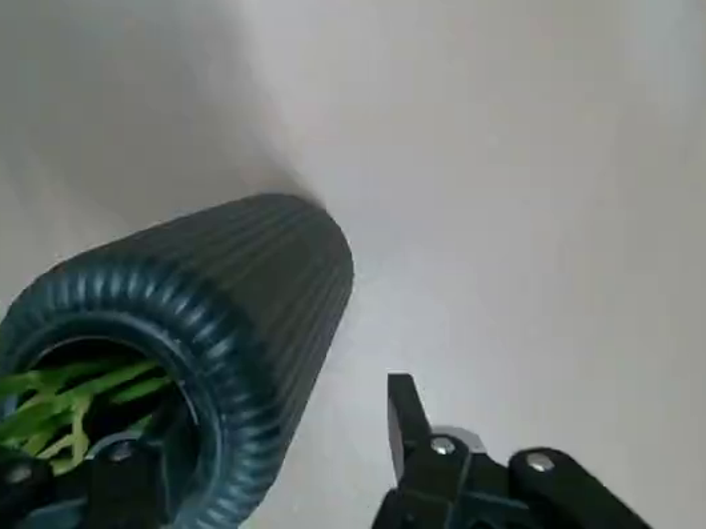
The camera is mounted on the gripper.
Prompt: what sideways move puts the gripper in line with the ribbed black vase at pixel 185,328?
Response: Should be 0.027 metres to the left.

